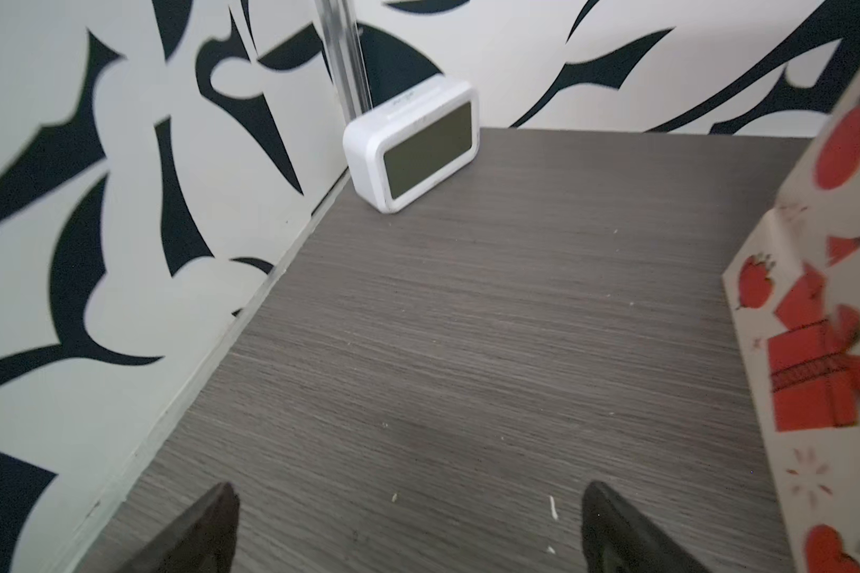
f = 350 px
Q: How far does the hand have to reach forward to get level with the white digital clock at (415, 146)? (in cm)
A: Around 29.0cm forward.
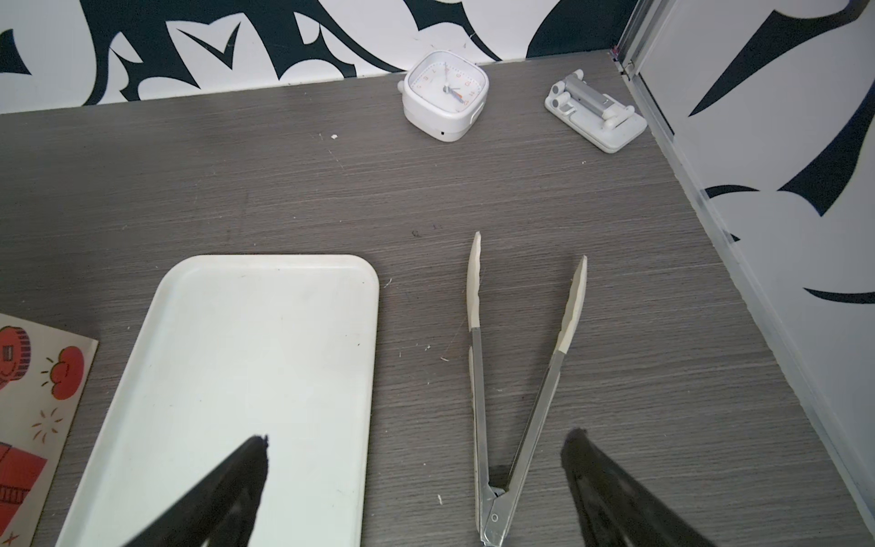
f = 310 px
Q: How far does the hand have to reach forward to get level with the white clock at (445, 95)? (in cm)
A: Around 34.7cm forward.
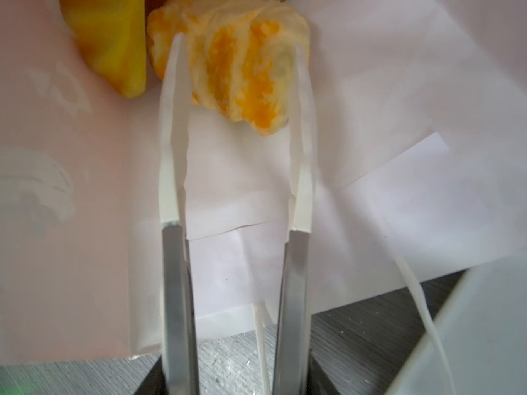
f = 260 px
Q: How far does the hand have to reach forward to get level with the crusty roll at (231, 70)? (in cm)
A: Around 9.6cm forward.
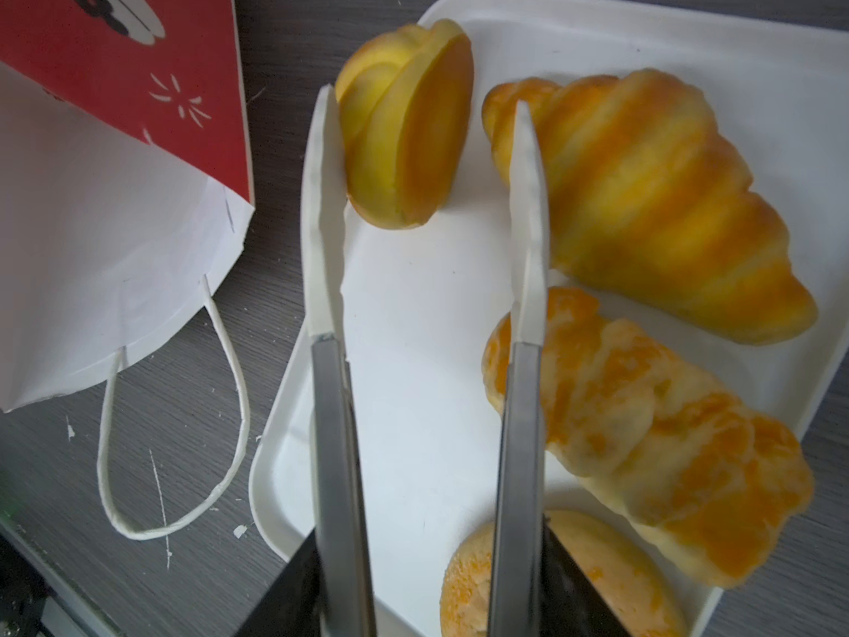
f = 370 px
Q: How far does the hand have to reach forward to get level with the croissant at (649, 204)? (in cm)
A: Around 6.8cm forward.
